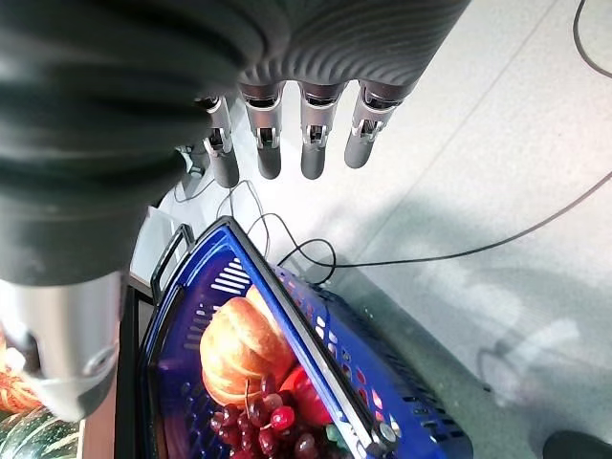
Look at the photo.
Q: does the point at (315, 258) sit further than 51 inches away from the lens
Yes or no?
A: no
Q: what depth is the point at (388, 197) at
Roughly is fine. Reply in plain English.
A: Roughly 29 inches.
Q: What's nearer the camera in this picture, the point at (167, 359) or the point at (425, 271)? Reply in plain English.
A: The point at (167, 359) is nearer.
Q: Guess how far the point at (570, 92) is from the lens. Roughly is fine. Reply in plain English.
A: 21 inches, roughly.
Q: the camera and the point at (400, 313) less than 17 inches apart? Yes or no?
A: no
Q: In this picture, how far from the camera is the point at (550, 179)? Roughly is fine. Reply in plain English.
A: Its depth is about 20 inches.
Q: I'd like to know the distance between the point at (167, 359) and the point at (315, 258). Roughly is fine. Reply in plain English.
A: That's roughly 18 inches.
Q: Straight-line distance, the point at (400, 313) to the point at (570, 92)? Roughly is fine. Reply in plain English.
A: Best guess: 20 inches.
